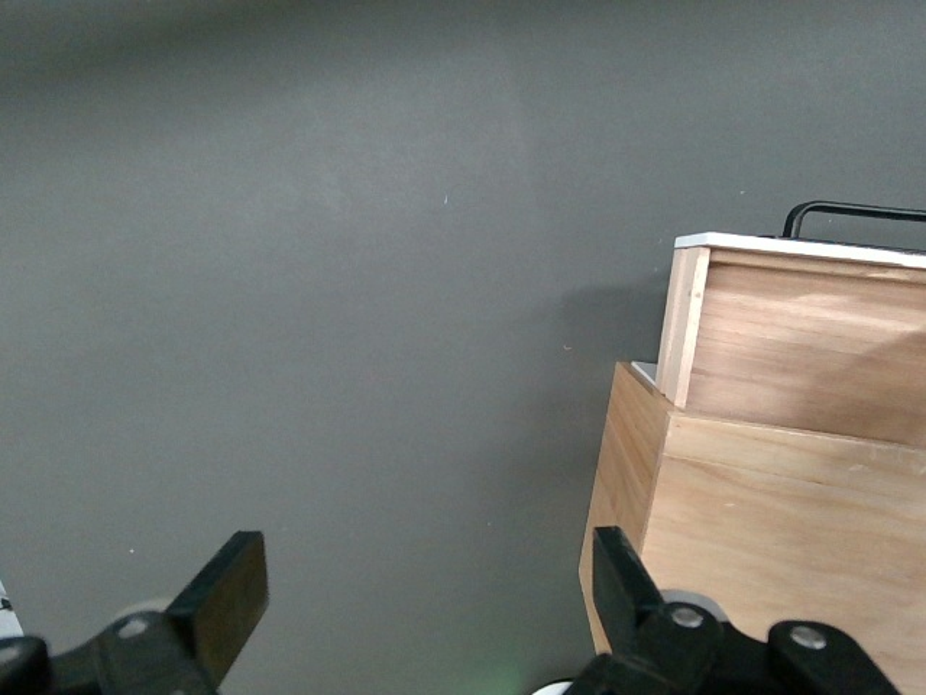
Prompt: what in-plane offset gets the end effector aligned with the handle in the wrist cam view
I need it in millimetres. Roughly is fine.
Response: 276 millimeters to the right, 151 millimeters up

Prompt: What advance is still needed to bring the fingertips level with the handle? I need it in millimetres. Roughly is fine.
Response: 273 millimeters

